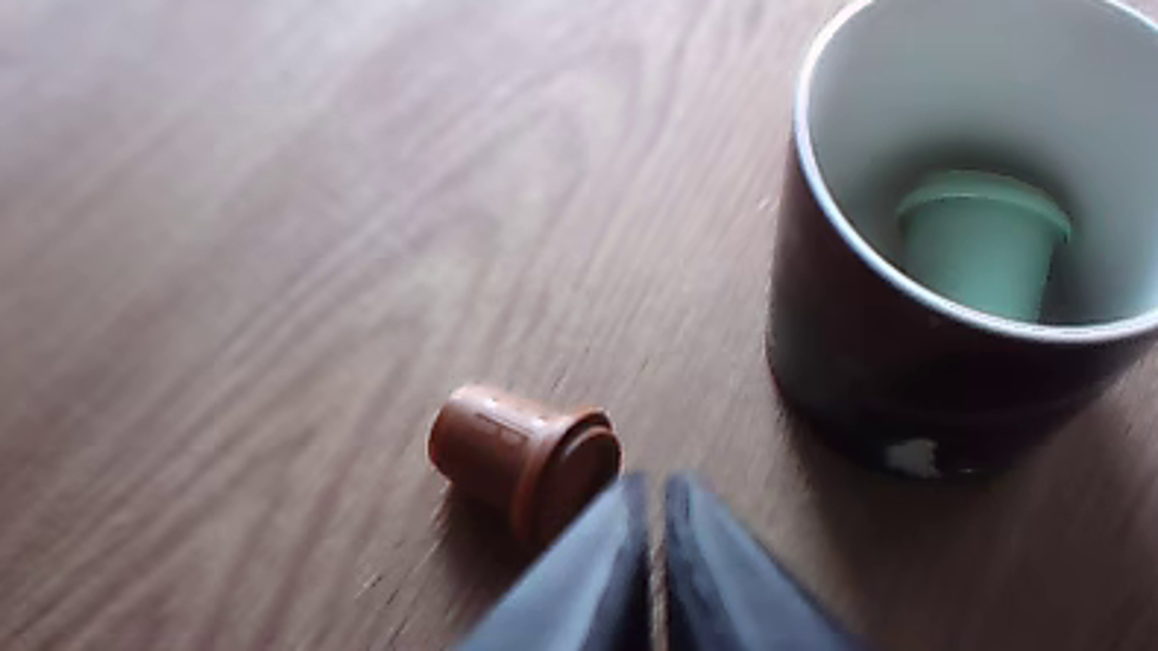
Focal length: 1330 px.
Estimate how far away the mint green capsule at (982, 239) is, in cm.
27.6
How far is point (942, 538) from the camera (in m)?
0.28
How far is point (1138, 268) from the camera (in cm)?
26.7
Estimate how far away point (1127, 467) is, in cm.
29.1
